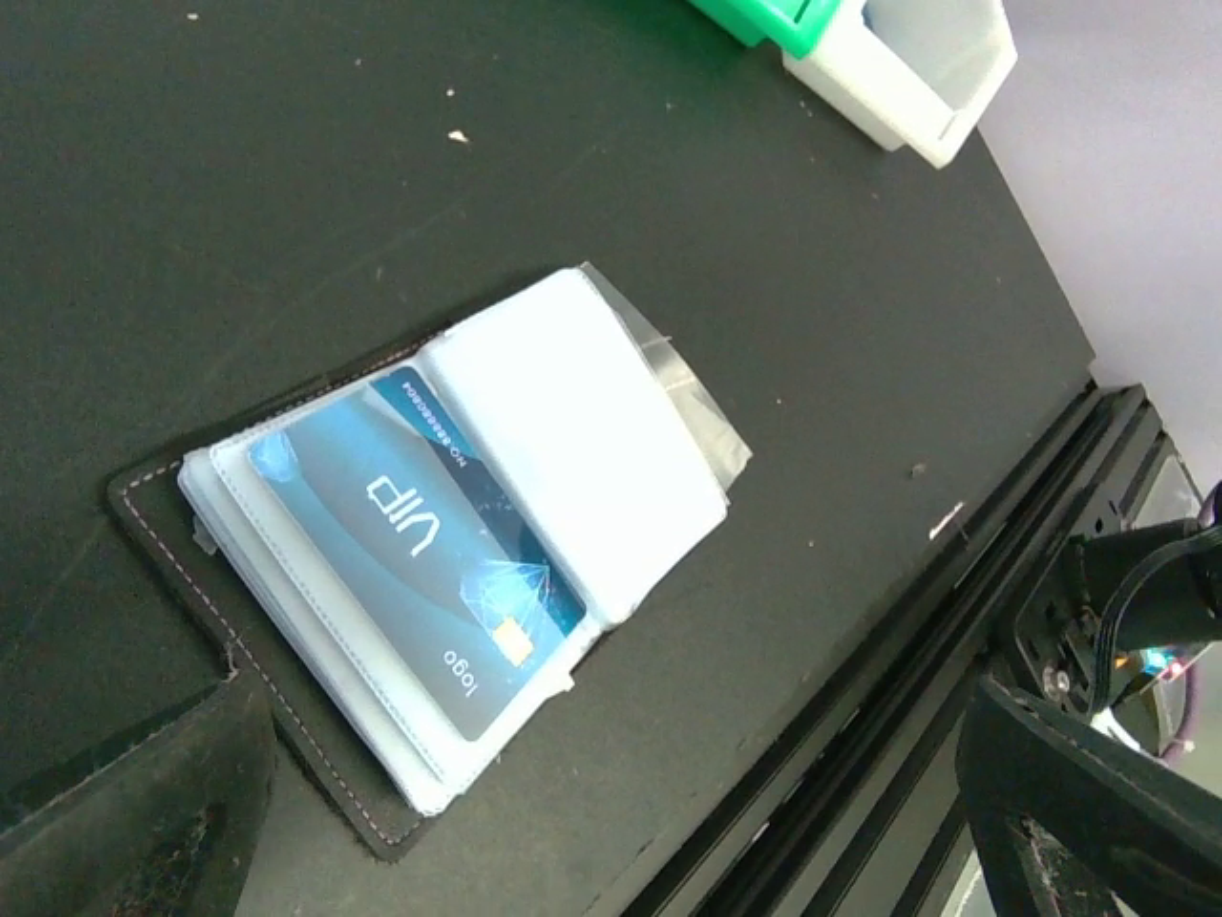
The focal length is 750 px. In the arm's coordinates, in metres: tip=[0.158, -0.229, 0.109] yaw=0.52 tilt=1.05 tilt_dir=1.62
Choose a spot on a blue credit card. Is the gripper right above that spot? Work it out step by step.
Blue credit card: pixel (375, 472)
Going straight down, the gripper lands at: (348, 757)
Offset right in the image ≈ -0.007 m (as if seen from straight overhead; perspective puts the point's pixel right of the landing spot)
Offset up in the image ≈ 0.065 m
Image right, in the arm's axes = (cos(yaw), sin(yaw)) = (cos(0.52), sin(0.52)) = (0.868, 0.497)
Image up, in the arm's axes = (-sin(yaw), cos(yaw)) = (-0.497, 0.868)
Move = offset right × image right + offset up × image up = -0.007 × (0.868, 0.497) + 0.065 × (-0.497, 0.868) = (-0.038, 0.053) m
Target = tip + move = (0.158, -0.229) + (-0.038, 0.053) = (0.120, -0.176) m
Length of the move = √((-0.038)² + 0.053²) = 0.065 m
Lined up (within 0.02 m)? 0.065 ≥ 0.02, so no
